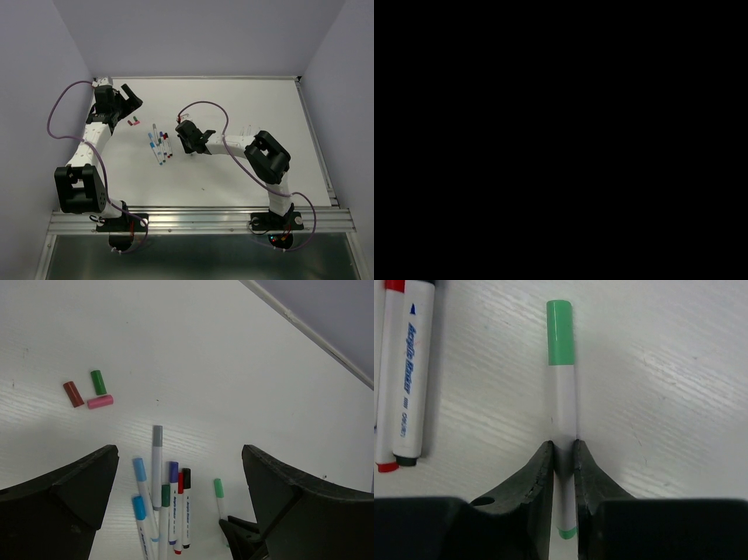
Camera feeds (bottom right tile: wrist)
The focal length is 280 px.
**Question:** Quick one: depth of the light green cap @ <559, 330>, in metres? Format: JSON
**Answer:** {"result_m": 0.136}

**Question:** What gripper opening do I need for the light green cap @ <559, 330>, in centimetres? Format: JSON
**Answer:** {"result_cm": 1.2}

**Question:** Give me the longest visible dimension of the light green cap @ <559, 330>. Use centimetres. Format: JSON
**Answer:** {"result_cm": 3.0}

